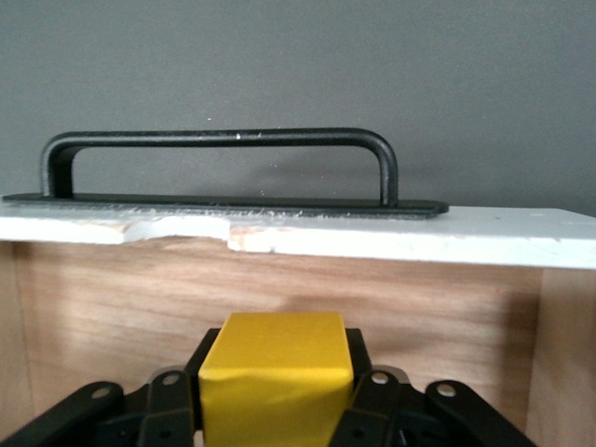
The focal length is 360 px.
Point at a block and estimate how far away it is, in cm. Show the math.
Pixel: (276, 374)
Endpoints: (198, 379), (352, 379)
Apparent size = 352 - 198 = 154 px
Actual size ≈ 4.8 cm
Depth = focal length * actual size / apparent size = 360 * 4.8 / 154 = 11.2 cm
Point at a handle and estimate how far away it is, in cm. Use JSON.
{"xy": [59, 154], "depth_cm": 16.4}
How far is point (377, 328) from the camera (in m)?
0.196
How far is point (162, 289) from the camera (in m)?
0.208
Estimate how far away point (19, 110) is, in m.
0.329
